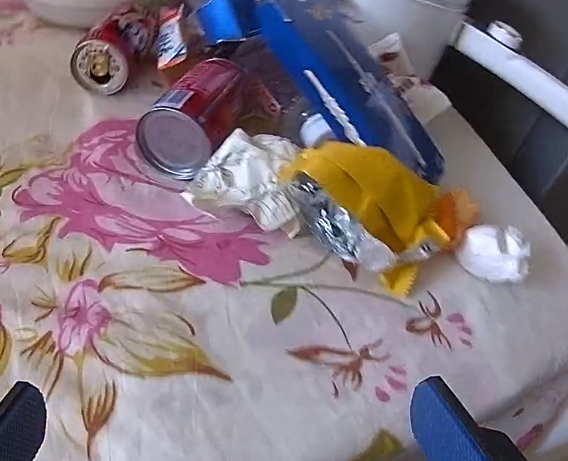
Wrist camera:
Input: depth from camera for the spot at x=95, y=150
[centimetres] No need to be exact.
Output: About 28 centimetres
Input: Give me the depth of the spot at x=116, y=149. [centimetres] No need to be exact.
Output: About 29 centimetres
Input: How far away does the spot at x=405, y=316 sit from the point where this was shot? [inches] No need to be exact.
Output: About 10 inches
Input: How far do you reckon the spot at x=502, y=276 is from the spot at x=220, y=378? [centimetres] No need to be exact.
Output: About 21 centimetres
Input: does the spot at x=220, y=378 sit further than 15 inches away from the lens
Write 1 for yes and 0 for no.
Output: 0
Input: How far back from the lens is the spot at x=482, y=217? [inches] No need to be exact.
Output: About 14 inches
